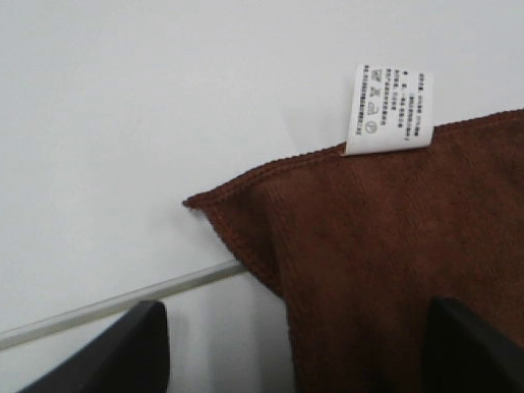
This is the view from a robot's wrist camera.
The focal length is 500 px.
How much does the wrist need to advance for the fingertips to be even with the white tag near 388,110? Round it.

6 centimeters along the approach axis.

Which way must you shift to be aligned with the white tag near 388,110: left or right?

Should be right.

